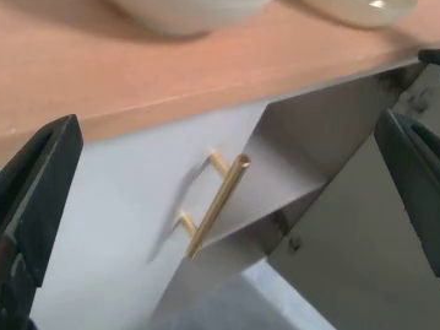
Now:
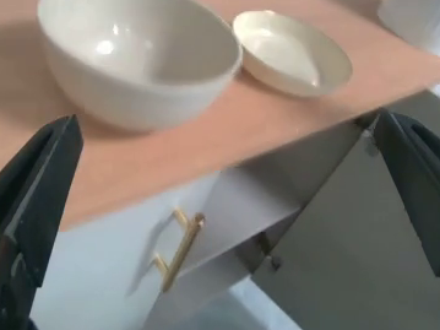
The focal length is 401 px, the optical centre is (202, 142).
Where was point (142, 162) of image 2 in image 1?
[189, 65]
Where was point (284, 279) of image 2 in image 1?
[303, 261]
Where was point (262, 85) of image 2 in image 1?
[313, 11]
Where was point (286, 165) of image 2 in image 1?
[310, 136]
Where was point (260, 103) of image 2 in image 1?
[314, 27]
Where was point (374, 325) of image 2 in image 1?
[403, 309]
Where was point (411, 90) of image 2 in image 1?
out of view
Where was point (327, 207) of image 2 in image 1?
[356, 181]
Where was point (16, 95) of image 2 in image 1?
out of view
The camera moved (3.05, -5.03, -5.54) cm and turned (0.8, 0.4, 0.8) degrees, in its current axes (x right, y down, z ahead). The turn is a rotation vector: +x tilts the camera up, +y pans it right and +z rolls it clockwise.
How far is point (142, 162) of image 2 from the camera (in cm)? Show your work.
Match in image 1: (189, 65)
Lens distortion: small
Without the rotation = (189, 65) rotated by (-0.8, -0.4, -0.8) degrees = (185, 71)
Shift in y = 71 - 162 = -91 px
Pixels from centre = 71 - 142 = -71 px
Depth = (focal length × move down - pixels from centre × move ahead) / shift = (401 × (-5.03) - (-71) × (-5.54)) / (-91) = (-2017.03 - 393.34) / (-91) = -2410.37 / (-91) = 26.5 cm
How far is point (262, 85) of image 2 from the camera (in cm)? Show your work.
Match in image 1: (313, 11)
Lens distortion: small
Without the rotation = (313, 11) rotated by (-0.8, -0.4, -0.8) degrees = (308, 16)
Shift in y = 16 - 85 = -69 px
Pixels from centre = 16 - 142 = -126 px
Depth = (focal length × move down - pixels from centre × move ahead) / shift = (401 × (-5.03) - (-126) × (-5.54)) / (-69) = (-2017.03 - 698.04) / (-69) = -2715.07 / (-69) = 39.3 cm
